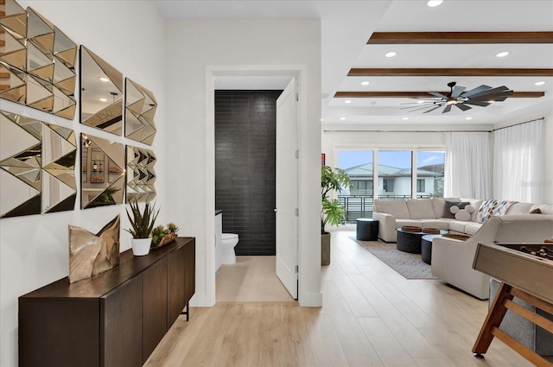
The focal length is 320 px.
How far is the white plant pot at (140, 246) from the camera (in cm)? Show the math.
Opposite edges: (131, 242), (151, 242)
True size ≈ 13.0 cm
Apparent size = 151 - 131 = 20 px
Distance from the camera = focal length × true size / apparent size = 320 × 13.0 / 20 = 208.0 cm
